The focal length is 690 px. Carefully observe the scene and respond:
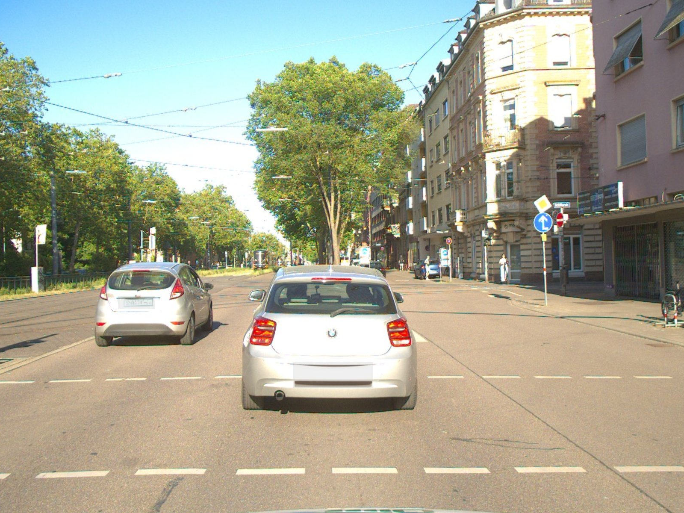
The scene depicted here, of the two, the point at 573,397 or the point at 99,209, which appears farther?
the point at 99,209

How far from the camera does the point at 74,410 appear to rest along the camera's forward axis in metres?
7.03

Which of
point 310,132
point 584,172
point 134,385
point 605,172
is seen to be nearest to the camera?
point 134,385

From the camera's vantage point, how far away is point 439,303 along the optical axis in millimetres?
23360

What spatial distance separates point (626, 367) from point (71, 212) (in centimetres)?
7281

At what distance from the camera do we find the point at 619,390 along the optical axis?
8175 mm

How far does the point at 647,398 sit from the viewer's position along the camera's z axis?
7592 millimetres

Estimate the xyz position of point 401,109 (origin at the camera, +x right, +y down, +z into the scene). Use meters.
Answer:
(5.03, -11.98, 58.76)

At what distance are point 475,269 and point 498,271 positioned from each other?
652 centimetres

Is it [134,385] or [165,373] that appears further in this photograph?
[165,373]

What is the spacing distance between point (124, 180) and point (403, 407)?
76.5m

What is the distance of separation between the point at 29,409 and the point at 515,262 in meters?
38.3

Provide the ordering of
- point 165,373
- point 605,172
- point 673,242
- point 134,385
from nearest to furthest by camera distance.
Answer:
point 134,385
point 165,373
point 673,242
point 605,172

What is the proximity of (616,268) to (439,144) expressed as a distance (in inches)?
1389

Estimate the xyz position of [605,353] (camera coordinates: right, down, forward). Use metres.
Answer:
(4.31, 1.52, 11.31)

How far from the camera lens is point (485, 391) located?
7.96 m

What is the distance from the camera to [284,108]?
190ft

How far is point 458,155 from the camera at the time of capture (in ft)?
174

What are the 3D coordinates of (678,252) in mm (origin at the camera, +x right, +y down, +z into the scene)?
(10689, -120, 21894)

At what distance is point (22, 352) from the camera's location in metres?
11.5

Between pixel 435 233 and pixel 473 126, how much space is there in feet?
44.2

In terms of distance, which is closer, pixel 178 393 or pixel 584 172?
pixel 178 393

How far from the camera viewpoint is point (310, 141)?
175ft
